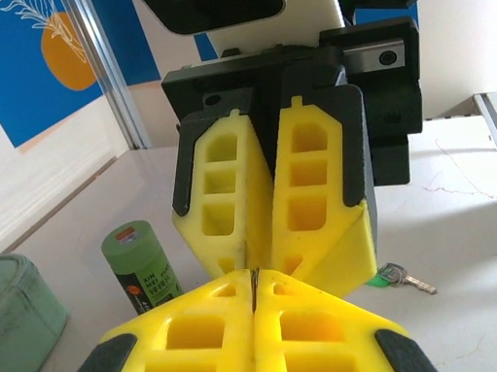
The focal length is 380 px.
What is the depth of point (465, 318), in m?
0.310
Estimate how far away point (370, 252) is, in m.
0.105
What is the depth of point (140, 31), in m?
0.813
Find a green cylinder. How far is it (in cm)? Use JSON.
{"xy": [133, 252], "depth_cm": 34.4}
